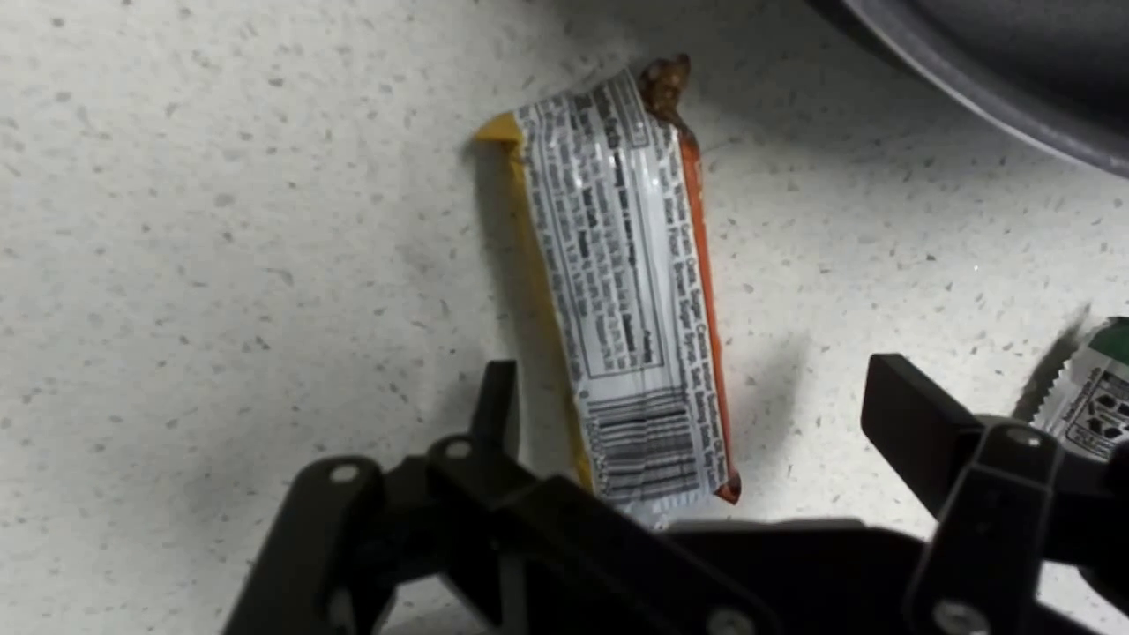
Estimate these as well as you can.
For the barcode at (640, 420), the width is 2.3 centimetres.
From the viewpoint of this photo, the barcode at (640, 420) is 15.6 centimetres away.
